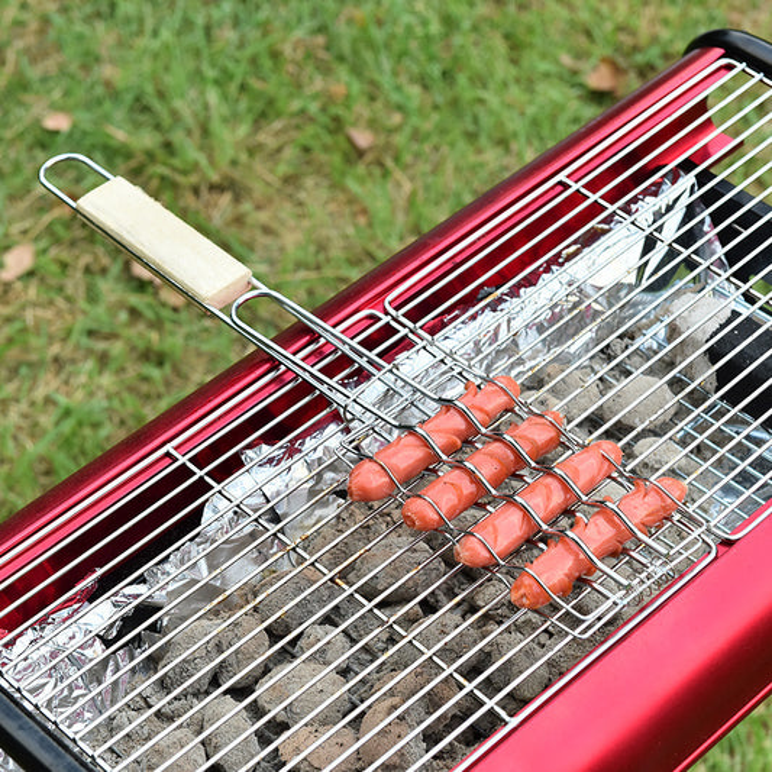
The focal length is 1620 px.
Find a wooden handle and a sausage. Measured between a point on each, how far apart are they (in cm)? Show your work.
Wooden handle: at (165, 242), depth ≈ 102.5 cm
Sausage: at (596, 540), depth ≈ 94.2 cm
Gap across the image ≈ 31.8 cm
Depth gap = 102.5 − 94.2 = 8.3 cm
Straight-line distance = √(gap across the image² + depth gap²) = √(31.8² + 8.3²) = 32.9 cm
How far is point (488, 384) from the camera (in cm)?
101.5
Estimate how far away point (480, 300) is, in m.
1.143
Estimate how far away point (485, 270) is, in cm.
111.7
